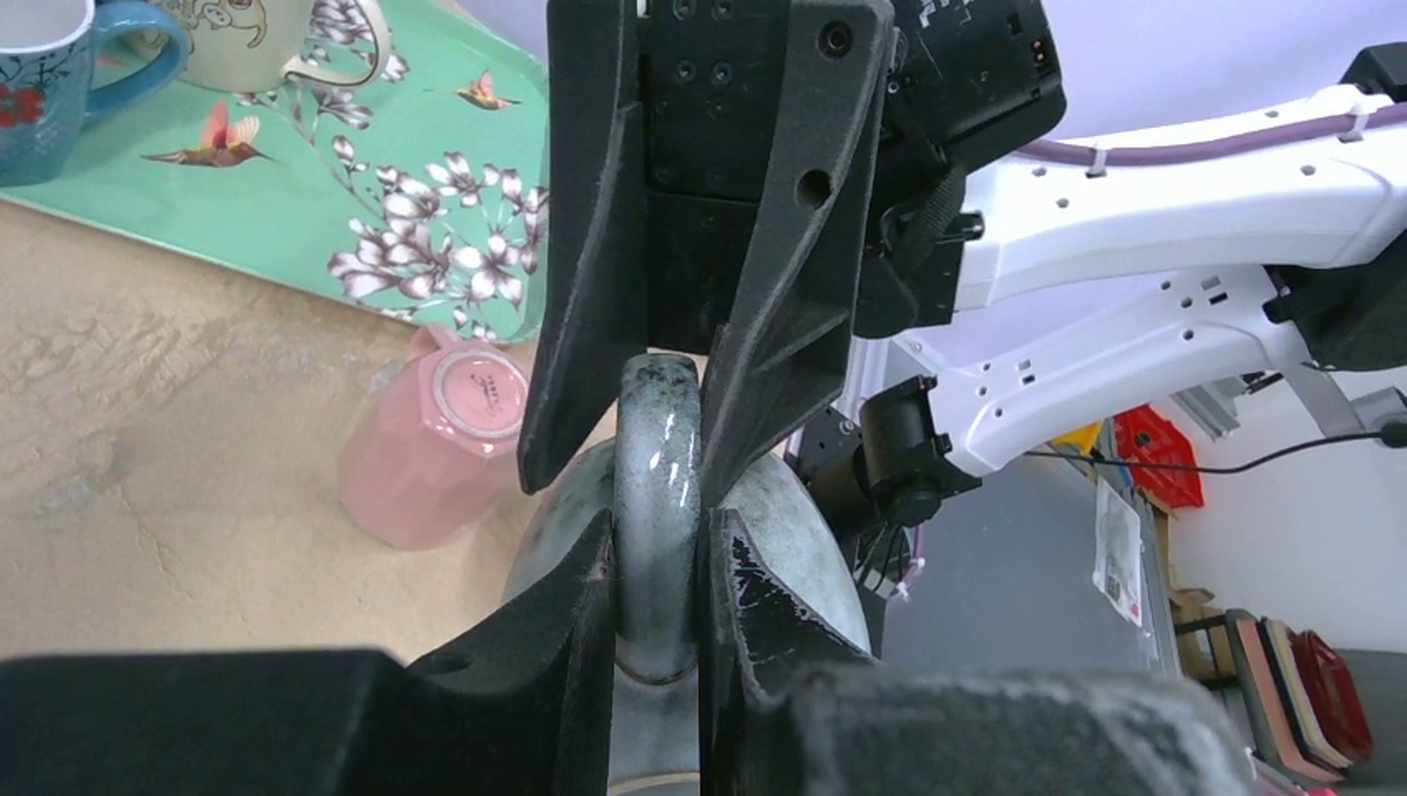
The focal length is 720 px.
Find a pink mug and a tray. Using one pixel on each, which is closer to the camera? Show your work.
Pink mug: pixel (427, 456), depth ≈ 32.0 cm
Tray: pixel (369, 198), depth ≈ 46.7 cm
Comparison: 32.0 < 46.7
Closer: pink mug
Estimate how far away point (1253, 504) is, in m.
2.576
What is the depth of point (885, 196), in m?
0.281
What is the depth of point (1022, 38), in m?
0.220
